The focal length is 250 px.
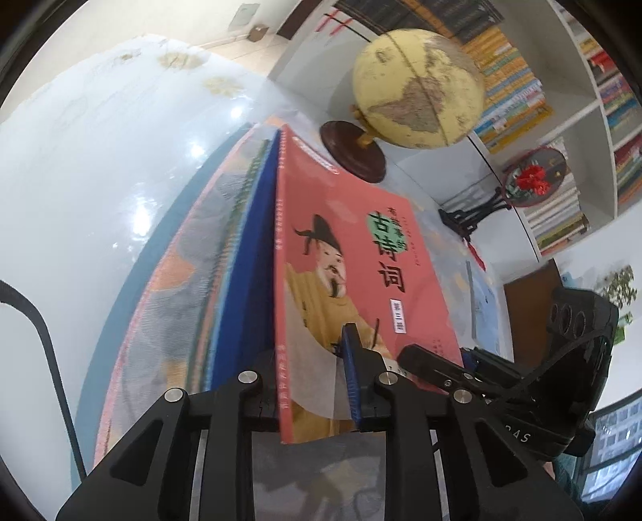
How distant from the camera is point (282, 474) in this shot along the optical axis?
0.135 metres

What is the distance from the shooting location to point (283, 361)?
8.6 cm

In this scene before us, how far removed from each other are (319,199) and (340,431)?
152 millimetres

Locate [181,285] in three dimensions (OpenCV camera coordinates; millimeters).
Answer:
(-95, 12, 154)

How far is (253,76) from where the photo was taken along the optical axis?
33.3 centimetres

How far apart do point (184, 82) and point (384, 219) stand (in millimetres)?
333

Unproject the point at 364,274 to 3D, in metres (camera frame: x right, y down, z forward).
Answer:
(0.033, 0.004, 0.173)

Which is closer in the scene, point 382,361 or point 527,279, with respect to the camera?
point 382,361

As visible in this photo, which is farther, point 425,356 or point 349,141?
point 349,141

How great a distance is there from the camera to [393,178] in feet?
1.444

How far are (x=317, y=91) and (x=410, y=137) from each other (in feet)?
0.749

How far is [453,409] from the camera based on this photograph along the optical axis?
62mm

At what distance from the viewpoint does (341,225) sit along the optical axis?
182 mm

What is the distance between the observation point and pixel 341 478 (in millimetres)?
155

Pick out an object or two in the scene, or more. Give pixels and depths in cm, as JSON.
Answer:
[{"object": "globe", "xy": [417, 88], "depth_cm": 20.1}]

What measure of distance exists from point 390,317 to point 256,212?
116 mm

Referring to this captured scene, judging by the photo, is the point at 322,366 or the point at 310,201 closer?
the point at 322,366

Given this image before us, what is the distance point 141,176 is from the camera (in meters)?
0.167
